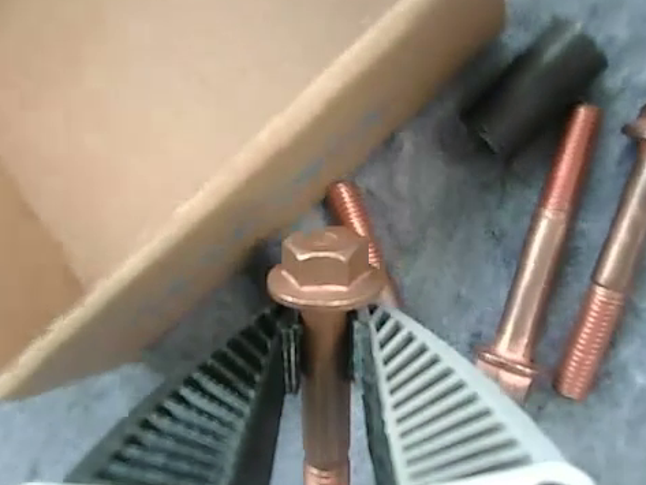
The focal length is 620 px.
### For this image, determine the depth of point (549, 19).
0.157 meters

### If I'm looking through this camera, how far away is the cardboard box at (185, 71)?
0.191 meters

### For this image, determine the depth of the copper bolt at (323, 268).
0.123 meters

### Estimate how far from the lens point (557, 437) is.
0.157 meters

